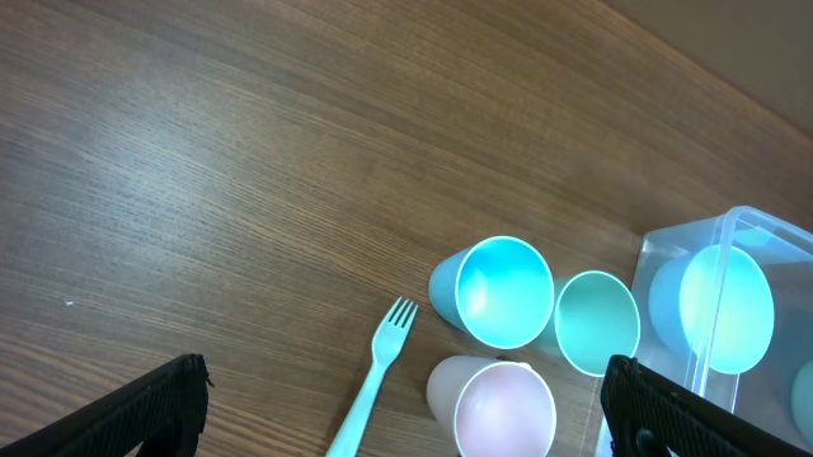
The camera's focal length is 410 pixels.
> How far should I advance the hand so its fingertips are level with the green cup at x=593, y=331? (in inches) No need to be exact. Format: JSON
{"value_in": 8}
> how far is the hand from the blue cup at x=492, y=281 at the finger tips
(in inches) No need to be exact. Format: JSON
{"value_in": 11}
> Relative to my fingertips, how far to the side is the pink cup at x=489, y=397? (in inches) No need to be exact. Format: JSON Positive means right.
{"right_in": 2}
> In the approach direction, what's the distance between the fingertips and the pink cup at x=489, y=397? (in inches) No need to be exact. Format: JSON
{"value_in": 5}
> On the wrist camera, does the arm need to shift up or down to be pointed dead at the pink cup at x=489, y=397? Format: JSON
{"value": "down"}
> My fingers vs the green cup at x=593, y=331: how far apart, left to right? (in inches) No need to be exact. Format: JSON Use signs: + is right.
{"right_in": 6}
